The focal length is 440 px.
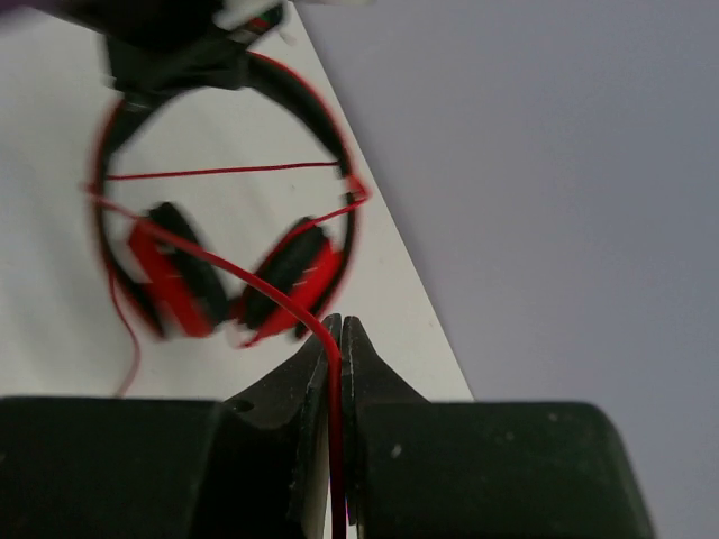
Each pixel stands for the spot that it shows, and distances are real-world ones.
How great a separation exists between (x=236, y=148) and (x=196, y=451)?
556mm

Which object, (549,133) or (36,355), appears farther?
(549,133)

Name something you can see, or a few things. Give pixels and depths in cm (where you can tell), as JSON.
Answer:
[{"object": "cable", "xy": [226, 270]}, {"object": "cups", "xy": [169, 276], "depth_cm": 27.2}]

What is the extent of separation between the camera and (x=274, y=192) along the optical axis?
56.4 centimetres

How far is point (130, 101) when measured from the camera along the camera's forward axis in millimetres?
245

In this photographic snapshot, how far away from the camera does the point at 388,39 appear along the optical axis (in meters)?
0.608

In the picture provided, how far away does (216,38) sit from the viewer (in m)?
0.214

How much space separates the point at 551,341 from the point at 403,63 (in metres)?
0.433

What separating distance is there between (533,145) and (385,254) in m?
0.253

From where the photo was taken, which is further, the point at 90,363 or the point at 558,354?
the point at 558,354

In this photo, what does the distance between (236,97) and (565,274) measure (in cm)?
47.8

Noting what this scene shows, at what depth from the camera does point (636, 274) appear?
503 millimetres

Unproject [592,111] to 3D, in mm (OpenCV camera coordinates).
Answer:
(255, -181, 478)

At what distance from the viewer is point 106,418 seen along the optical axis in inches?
1.31

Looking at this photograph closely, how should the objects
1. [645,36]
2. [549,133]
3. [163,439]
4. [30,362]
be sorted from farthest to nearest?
[549,133] > [645,36] > [30,362] > [163,439]

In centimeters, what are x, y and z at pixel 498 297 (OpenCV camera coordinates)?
(19.8, 3.0, 62.9)

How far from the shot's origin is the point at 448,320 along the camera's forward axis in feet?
2.292

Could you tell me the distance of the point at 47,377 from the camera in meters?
0.359
